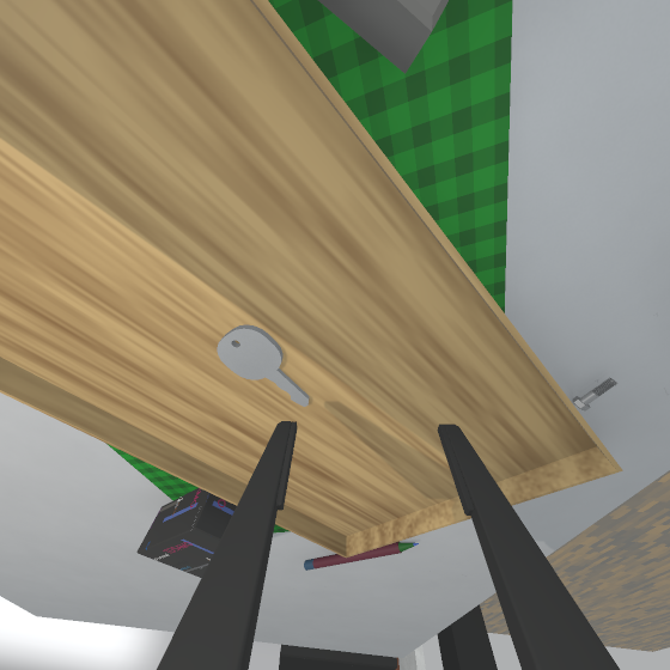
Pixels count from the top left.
Q1. Depth ordering question: the pen at x=370, y=554 in front of the bolt at x=594, y=394 relative to the camera? Format: JSON
A1. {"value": false}

Q2. Depth ordering question: the box at x=188, y=531 in front of the key at x=257, y=359 relative to the camera? Format: JSON
A2. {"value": false}

Q3. Depth ordering question: the spot at pixel x=117, y=255 in front of the spot at pixel x=44, y=409 relative to the camera? Format: JSON
A3. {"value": true}

Q4. Depth ordering question: the spot at pixel x=570, y=523 in front of the tray at x=268, y=227 relative to the camera? Format: JSON
A4. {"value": false}

